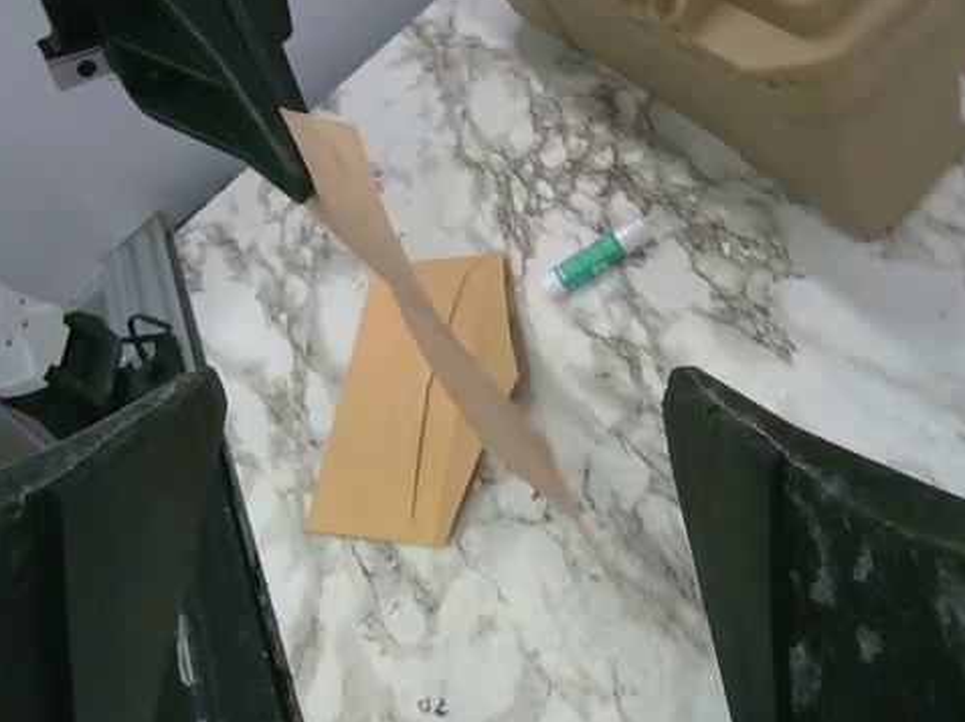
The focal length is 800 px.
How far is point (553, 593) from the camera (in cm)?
46.2
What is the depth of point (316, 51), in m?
0.86
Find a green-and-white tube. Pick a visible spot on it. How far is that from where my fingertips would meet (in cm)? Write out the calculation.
Where the fingertips would meet: at (440, 385), depth ≈ 14.9 cm
Green-and-white tube: at (634, 235), depth ≈ 54.2 cm
Forward = object depth - fingertip depth = 54.2 - 14.9 = 39.3 cm
Right of the fingertips ≈ 11.7 cm
Down from the fingertips ≈ -5.0 cm
Distance = √(forward² + right² + down²) = √(39.3² + 11.7² + (-5.0)²) = 41.3 cm
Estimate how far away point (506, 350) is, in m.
0.56
